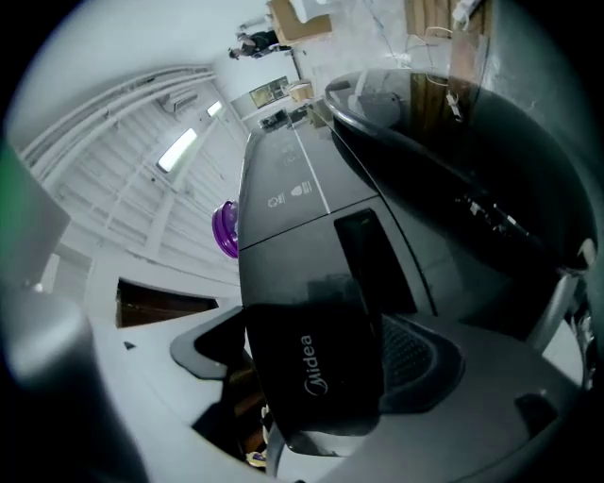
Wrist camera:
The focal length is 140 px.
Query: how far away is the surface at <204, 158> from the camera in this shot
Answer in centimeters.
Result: 243.7
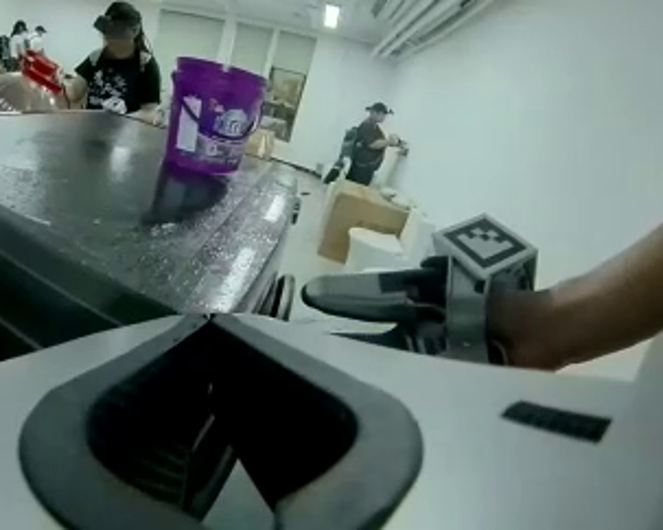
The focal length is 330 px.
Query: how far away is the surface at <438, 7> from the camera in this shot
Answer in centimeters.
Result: 268.0
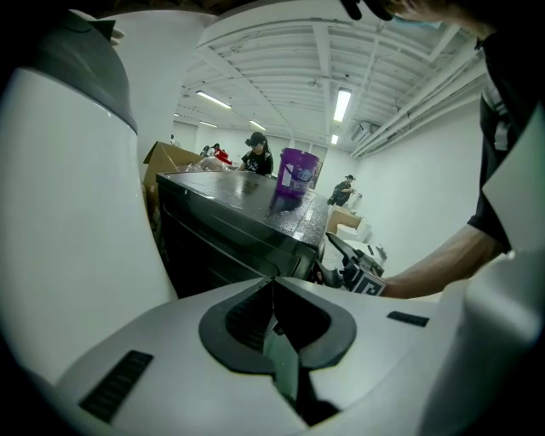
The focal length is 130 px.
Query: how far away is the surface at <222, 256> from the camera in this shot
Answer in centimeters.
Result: 28.8
